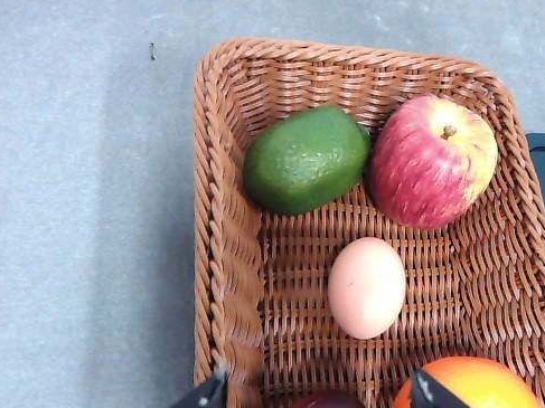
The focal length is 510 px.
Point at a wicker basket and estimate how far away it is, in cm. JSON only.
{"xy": [487, 295], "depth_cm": 31.2}
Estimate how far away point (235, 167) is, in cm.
29.5
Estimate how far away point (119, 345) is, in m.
0.28
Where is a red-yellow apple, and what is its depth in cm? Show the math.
Pixel: (435, 155)
Edge pixels: (402, 223), (460, 107)
Size in the image = √((460 − 402)² + (223 − 107)²) = 130 px
Physical size ≈ 7.5 cm
Depth = focal length × physical size ÷ size in the image = 510 × 7.5 ÷ 130 = 29.4 cm
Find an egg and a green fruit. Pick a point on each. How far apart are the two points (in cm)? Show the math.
Egg: pixel (368, 284), depth ≈ 27.3 cm
Green fruit: pixel (306, 159), depth ≈ 27.8 cm
Gap in the image plane ≈ 7.6 cm
Depth gap = 27.8 − 27.3 = 0.5 cm
Distance = √(gap in the image plane² + depth gap²) = √(7.6² + 0.5²) = 7.6 cm
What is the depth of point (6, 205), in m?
0.30
